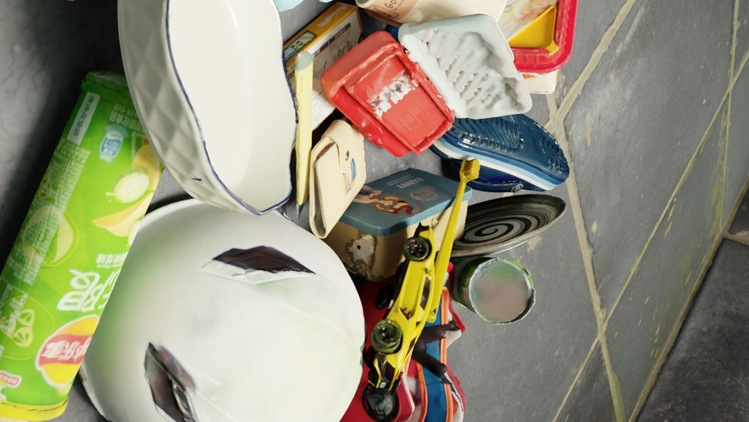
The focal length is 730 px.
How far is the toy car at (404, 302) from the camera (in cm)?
63.6
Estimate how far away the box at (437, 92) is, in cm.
65.6
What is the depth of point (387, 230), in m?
0.724
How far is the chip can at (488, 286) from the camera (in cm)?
85.4
